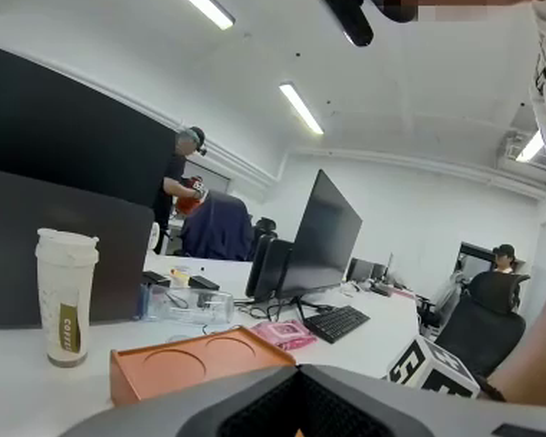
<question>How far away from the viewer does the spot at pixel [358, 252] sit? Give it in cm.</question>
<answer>363.0</answer>
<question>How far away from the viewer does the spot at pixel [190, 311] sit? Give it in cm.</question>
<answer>50.4</answer>
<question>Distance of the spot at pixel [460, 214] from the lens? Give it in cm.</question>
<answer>287.4</answer>
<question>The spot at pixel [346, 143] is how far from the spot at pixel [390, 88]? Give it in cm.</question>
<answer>149.7</answer>
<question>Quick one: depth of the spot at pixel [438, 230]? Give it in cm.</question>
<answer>300.5</answer>
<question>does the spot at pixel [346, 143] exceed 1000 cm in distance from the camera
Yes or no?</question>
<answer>No.</answer>
